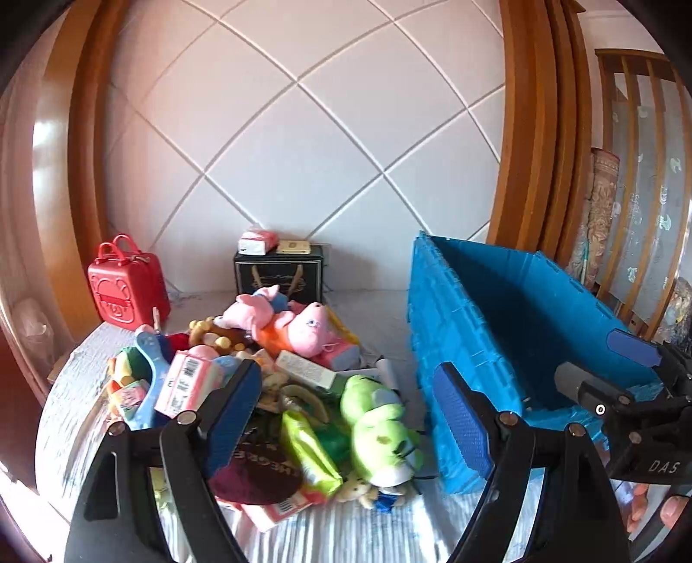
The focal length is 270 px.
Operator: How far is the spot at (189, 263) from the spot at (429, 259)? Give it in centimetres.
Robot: 81.3 cm.
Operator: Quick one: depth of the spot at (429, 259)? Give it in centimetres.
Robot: 52.1 cm.
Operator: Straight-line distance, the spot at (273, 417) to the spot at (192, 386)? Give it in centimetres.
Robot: 16.6 cm.
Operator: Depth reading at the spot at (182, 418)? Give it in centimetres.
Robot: 6.9 cm.
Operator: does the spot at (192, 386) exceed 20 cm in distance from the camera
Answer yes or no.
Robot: Yes.
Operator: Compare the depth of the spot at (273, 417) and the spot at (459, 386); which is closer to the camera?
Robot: The spot at (459, 386).
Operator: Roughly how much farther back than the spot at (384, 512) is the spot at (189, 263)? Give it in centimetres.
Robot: 53.2 cm.
